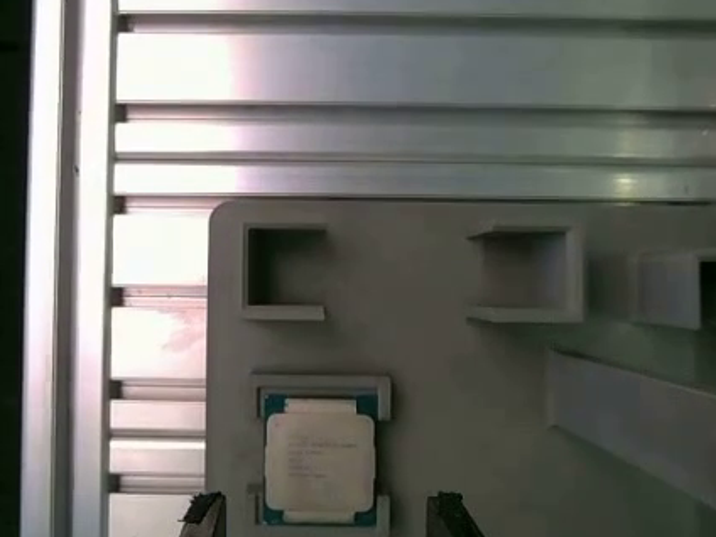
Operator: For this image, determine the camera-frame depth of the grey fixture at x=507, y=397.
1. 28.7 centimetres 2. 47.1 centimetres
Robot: 1.
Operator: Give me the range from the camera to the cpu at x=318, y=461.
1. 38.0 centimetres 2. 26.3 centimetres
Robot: 2.
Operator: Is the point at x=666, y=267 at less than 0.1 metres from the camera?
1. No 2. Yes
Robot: 1.
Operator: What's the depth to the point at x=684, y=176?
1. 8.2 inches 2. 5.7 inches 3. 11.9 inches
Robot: 3.
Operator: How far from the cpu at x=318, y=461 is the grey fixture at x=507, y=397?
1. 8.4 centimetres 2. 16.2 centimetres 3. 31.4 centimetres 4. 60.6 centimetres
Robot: 1.
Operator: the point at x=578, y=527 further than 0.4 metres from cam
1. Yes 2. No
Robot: 2.
